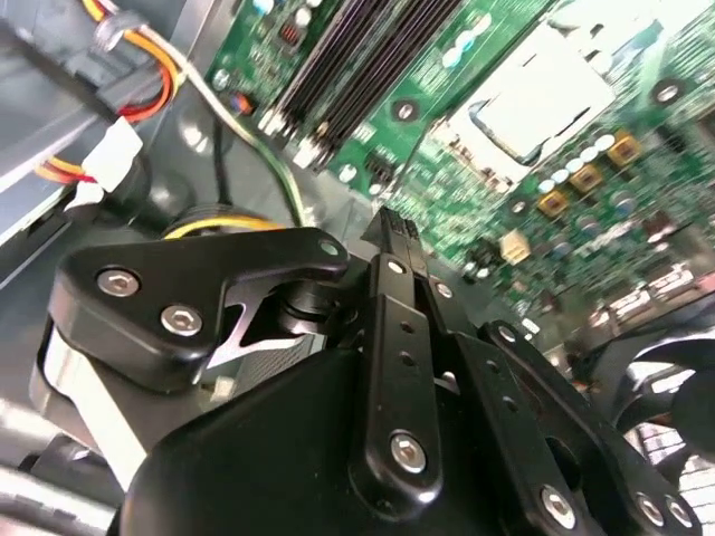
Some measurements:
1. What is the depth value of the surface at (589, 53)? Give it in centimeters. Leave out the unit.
17.2
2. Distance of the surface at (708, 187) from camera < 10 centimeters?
no
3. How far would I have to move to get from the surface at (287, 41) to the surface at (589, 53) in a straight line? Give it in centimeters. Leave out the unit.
12.1
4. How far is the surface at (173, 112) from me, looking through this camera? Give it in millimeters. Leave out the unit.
229
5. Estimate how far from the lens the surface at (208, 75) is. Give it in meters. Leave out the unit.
0.203
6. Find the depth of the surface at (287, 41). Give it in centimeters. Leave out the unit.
18.2
